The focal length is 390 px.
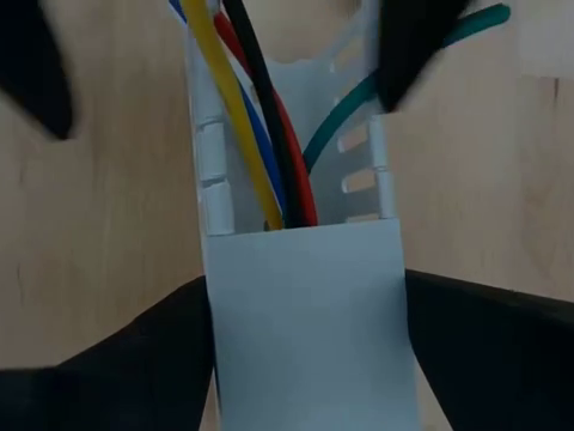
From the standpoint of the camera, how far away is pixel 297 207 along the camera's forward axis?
9.9 cm

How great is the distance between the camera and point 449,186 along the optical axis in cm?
14.1

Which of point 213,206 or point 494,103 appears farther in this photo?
point 494,103

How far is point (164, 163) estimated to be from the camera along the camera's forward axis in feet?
0.38

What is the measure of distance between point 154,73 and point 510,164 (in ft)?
0.43

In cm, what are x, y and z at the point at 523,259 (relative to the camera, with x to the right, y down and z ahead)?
(9.0, 1.7, 14.9)

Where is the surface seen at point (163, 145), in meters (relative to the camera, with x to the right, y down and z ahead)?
(-0.037, -0.021, 0.116)

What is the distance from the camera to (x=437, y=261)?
140mm

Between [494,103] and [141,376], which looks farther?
[494,103]

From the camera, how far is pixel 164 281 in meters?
0.12

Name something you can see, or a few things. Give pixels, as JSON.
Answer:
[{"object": "cables", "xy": [254, 132]}]

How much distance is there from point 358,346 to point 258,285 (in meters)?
0.03

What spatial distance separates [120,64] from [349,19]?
0.253 feet

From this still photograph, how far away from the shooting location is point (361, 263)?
0.293ft

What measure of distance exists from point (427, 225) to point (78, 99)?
12.0 centimetres

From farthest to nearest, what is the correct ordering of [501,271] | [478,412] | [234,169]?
[501,271] → [234,169] → [478,412]

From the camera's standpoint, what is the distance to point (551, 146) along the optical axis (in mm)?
154

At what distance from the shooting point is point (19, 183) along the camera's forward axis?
105mm
